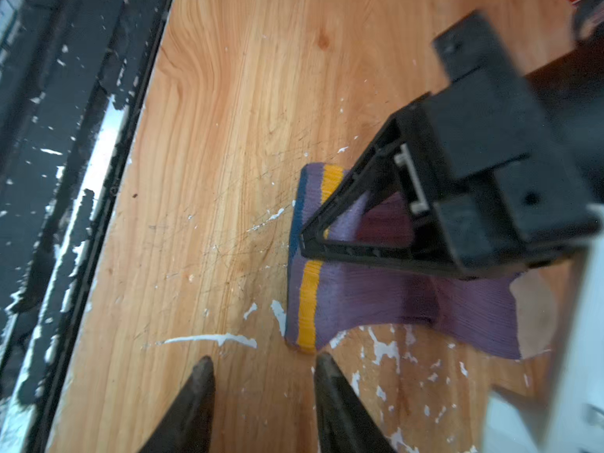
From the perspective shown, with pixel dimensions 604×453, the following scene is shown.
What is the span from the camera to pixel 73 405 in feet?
0.35

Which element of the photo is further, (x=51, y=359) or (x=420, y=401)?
(x=420, y=401)

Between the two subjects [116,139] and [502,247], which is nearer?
[502,247]

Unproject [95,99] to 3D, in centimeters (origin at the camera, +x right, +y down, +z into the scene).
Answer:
(-11.5, -6.6, 13.0)

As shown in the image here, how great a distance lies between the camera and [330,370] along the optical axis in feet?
0.28

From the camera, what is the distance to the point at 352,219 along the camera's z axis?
149mm

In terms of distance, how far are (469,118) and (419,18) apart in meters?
0.29

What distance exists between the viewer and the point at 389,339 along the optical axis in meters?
0.20

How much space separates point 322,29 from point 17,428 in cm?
30.0

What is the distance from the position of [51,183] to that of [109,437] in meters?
0.12

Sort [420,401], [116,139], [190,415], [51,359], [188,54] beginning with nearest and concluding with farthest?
[190,415]
[51,359]
[116,139]
[188,54]
[420,401]

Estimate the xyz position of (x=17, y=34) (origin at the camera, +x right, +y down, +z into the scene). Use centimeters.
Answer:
(-14.8, -9.3, 11.4)

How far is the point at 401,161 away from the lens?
116 millimetres

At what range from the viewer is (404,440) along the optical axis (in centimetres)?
19.3

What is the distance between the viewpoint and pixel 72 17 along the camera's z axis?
0.13 m

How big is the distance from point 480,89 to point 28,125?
188mm

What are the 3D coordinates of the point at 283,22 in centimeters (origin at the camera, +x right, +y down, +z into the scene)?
(-1.6, -15.0, 20.3)

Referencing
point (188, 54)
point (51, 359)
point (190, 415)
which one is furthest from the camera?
point (188, 54)

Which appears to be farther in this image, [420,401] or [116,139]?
[420,401]

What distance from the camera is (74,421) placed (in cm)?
10.5

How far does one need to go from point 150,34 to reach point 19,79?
74mm

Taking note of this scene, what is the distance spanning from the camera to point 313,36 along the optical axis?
0.709ft

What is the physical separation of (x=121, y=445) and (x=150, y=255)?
81 millimetres
